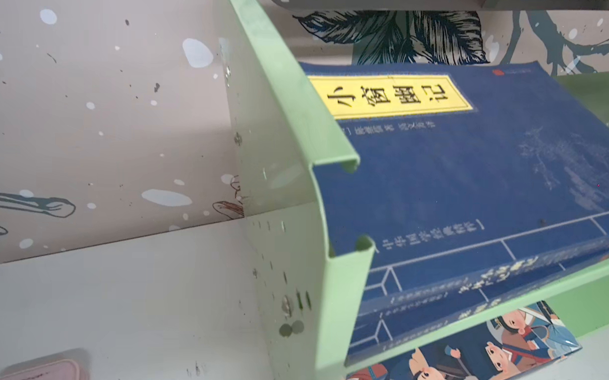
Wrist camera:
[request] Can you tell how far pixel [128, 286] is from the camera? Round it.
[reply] Somewhere near 46 centimeters.
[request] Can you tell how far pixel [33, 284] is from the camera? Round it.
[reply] Somewhere near 46 centimeters.
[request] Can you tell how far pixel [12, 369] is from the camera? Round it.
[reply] Somewhere near 39 centimeters.
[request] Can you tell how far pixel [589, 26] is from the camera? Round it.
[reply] Somewhere near 56 centimeters.
